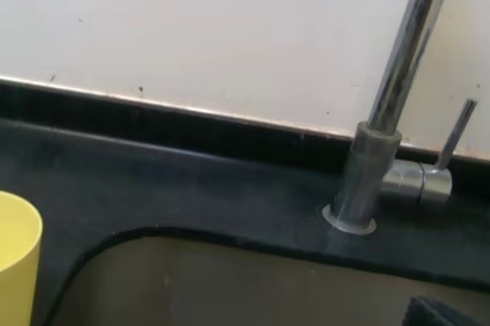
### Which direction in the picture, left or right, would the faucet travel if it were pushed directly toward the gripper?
left

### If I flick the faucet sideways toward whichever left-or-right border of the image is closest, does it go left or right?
right

